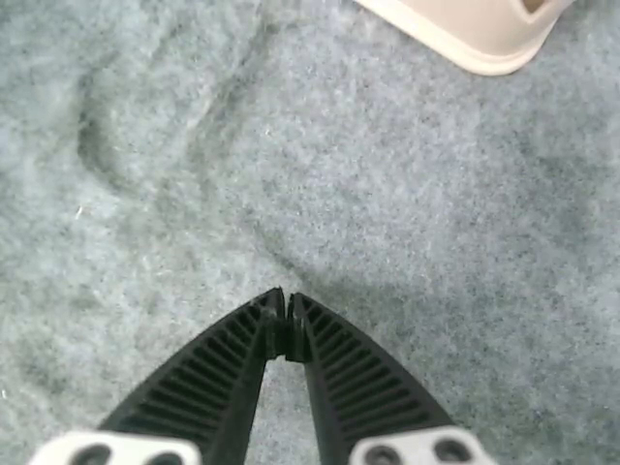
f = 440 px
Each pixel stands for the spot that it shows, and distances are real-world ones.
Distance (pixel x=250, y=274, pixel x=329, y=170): 4.3 centimetres
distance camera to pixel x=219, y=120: 14.4 centimetres
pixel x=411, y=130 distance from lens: 14.5 centimetres
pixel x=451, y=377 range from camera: 14.0 centimetres
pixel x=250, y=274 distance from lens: 14.0 centimetres
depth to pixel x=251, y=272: 14.0 centimetres
